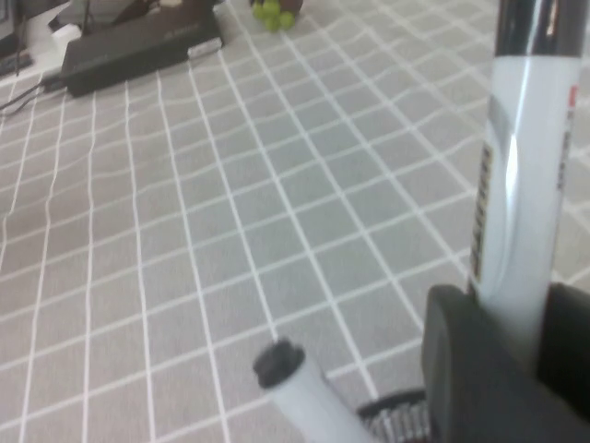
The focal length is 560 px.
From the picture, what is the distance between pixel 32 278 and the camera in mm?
448

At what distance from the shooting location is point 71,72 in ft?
2.18

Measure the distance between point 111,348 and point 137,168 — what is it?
21.5cm

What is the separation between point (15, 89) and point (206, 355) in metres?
0.58

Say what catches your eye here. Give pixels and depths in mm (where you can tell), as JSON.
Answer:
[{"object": "black box", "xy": [139, 42], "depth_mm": 675}, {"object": "barrel", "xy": [518, 185]}]

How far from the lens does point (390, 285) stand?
13.63 inches

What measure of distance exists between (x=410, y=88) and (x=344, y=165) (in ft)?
0.40

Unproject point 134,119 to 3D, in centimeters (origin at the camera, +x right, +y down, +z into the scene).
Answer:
(-16.8, -11.9, 61.2)

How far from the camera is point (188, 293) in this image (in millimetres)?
386

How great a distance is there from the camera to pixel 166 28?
69.0cm

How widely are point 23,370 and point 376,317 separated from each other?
0.772 feet

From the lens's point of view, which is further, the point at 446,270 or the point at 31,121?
the point at 31,121

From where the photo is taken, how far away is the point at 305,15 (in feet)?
2.33

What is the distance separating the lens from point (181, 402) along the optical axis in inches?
12.70

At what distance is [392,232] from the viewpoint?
37.9 cm

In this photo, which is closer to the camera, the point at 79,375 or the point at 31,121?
the point at 79,375

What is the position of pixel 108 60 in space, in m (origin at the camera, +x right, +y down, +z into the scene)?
(-0.212, -0.198, 0.664)

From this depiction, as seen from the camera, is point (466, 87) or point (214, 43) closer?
point (466, 87)
